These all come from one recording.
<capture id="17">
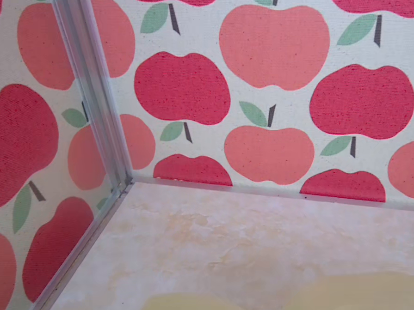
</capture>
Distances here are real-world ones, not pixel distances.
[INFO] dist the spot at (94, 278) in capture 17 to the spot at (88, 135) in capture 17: 26.9 centimetres
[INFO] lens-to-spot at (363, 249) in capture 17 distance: 50.4 centimetres
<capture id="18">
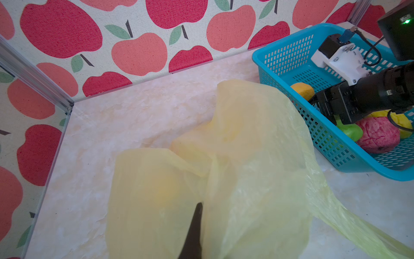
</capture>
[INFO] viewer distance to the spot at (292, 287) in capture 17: 46.6 centimetres
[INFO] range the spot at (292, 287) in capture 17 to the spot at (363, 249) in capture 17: 15.2 centimetres
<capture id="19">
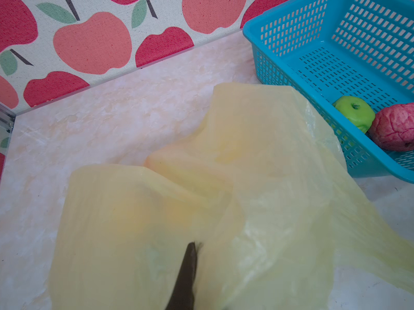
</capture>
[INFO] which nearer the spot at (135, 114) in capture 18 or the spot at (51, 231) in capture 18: the spot at (51, 231) in capture 18
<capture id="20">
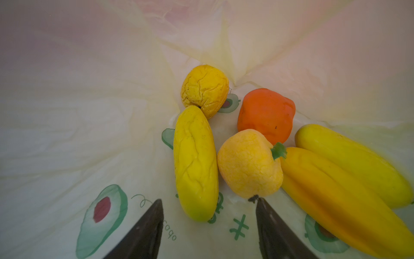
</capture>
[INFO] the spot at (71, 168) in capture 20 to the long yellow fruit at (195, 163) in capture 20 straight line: 15.8 centimetres
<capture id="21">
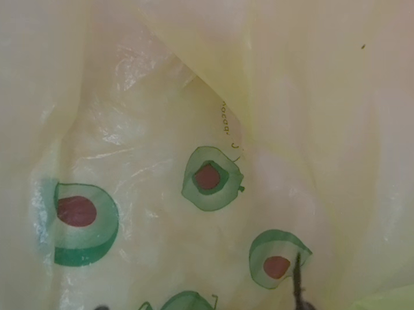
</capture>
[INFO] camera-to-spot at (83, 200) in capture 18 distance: 34.4 centimetres
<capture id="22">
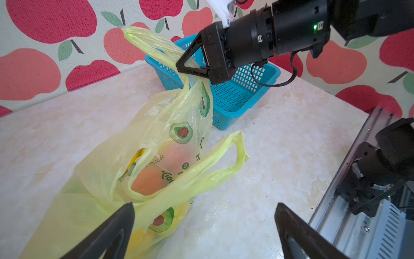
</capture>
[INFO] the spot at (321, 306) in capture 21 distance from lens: 29.0 centimetres
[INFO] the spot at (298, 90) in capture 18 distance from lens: 35.2 centimetres
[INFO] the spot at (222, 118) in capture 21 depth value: 28.2 centimetres
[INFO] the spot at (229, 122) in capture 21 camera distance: 28.5 centimetres
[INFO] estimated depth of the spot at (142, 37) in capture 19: 45.9 centimetres
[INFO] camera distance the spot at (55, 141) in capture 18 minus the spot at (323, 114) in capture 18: 22.6 centimetres
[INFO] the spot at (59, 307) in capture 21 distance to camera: 21.6 centimetres
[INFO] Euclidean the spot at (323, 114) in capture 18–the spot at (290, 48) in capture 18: 24.6 centimetres
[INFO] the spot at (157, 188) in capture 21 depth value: 25.3 centimetres
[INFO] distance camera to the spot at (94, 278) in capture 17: 52.7 centimetres
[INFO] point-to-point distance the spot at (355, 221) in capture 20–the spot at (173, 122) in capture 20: 22.7 centimetres
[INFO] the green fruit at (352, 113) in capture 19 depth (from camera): 27.7 centimetres
